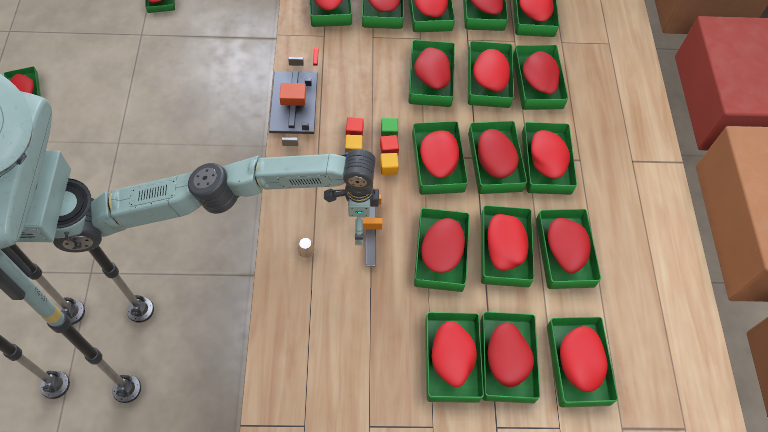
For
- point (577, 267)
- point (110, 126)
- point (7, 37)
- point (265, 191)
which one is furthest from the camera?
point (7, 37)

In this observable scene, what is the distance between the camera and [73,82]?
318.4 cm

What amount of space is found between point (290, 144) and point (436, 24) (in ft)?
2.045

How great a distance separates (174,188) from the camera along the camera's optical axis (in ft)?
5.577

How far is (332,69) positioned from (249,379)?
0.972 m

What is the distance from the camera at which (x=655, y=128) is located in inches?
83.98

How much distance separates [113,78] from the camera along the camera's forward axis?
3.204 m

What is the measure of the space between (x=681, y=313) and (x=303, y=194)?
104.1 centimetres

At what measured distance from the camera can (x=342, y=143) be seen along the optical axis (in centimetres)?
206.3

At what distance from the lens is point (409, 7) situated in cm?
232.1

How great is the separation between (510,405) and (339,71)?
3.603ft

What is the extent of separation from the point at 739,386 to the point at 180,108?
249.9 cm

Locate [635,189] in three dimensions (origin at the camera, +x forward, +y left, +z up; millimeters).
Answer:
(2028, -708, 75)

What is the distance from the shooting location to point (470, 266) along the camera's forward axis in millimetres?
1893

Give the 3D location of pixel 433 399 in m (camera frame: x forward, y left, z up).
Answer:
(1.693, -0.116, -0.431)

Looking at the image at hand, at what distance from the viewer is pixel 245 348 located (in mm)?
2636

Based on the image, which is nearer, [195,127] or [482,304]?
[482,304]

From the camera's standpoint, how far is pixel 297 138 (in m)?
2.015

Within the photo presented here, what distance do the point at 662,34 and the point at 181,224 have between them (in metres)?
2.403

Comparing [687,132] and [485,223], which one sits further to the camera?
[687,132]

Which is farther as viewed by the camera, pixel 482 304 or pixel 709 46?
pixel 709 46

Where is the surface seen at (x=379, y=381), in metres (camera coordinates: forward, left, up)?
(1.736, 0.011, -0.399)

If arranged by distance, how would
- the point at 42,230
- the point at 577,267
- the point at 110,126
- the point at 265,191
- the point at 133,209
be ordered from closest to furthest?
the point at 42,230 < the point at 133,209 < the point at 577,267 < the point at 265,191 < the point at 110,126
